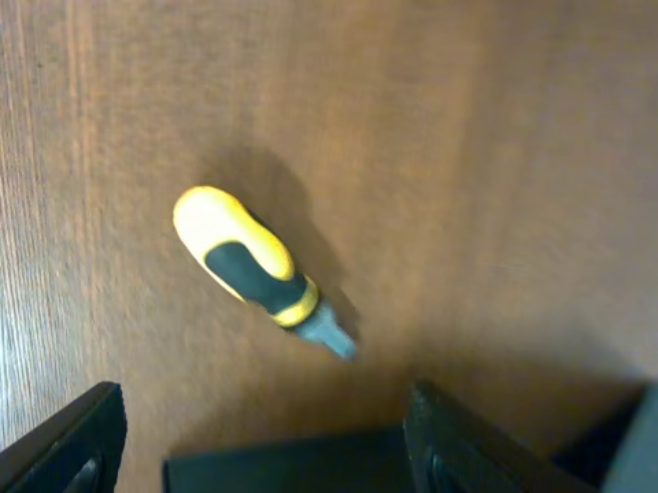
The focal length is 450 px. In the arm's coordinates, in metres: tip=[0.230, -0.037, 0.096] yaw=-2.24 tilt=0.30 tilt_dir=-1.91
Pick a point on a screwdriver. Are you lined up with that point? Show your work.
Screwdriver: at (235, 247)
Spot straight below the gripper: (208, 265)
Error right in the picture ≈ 0.010 m
Error up in the picture ≈ 0.007 m
Picture right, in the arm's axes = (cos(yaw), sin(yaw)) = (cos(-2.24), sin(-2.24)) = (-0.620, -0.784)
Picture up, in the arm's axes = (-sin(yaw), cos(yaw)) = (0.784, -0.620)
Move = error right × picture right + error up × picture up = 0.010 × (-0.620, -0.784) + 0.007 × (0.784, -0.620) = (-0.001, -0.012) m
Target = tip + move = (0.230, -0.037) + (-0.001, -0.012) = (0.229, -0.049) m
Length of the move = √((-0.001)² + (-0.012)²) = 0.012 m
Lined up (within 0.02 m)? 0.012 < 0.02, so yes
